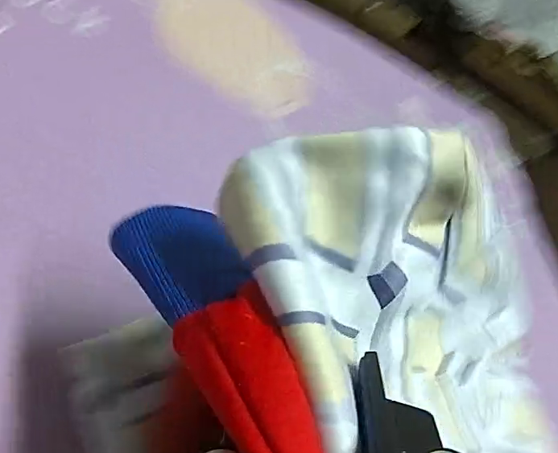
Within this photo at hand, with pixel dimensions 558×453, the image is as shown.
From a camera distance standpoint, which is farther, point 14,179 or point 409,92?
point 409,92

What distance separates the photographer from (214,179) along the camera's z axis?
29.3 cm

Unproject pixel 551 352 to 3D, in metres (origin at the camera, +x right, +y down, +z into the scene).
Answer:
(0.285, 0.133, 0.455)

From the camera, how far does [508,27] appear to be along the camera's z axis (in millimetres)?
1171

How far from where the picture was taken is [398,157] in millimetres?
125

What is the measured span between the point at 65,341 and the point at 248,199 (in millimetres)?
120

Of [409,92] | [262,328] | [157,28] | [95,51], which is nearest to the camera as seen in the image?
[262,328]

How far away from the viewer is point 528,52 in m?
1.216

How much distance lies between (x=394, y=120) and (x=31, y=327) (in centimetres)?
42.6

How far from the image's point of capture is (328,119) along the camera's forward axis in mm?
422

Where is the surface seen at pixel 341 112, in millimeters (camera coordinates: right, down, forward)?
(56, -105, 443)

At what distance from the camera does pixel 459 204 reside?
13.2 centimetres

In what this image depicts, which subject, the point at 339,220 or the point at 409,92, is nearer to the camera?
the point at 339,220

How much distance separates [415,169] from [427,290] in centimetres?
3.4

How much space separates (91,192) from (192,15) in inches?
8.55

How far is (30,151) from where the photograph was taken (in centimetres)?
22.2

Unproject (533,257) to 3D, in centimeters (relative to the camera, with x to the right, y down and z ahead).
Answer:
(31.9, 3.8, 56.6)

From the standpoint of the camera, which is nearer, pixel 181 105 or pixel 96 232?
pixel 96 232

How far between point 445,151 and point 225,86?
0.826 feet

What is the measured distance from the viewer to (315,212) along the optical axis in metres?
0.119

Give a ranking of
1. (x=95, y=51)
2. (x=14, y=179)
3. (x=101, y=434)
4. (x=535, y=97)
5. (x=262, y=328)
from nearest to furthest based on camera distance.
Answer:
1. (x=262, y=328)
2. (x=101, y=434)
3. (x=14, y=179)
4. (x=95, y=51)
5. (x=535, y=97)

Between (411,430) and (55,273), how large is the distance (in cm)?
16.5

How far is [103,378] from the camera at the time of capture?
173 millimetres
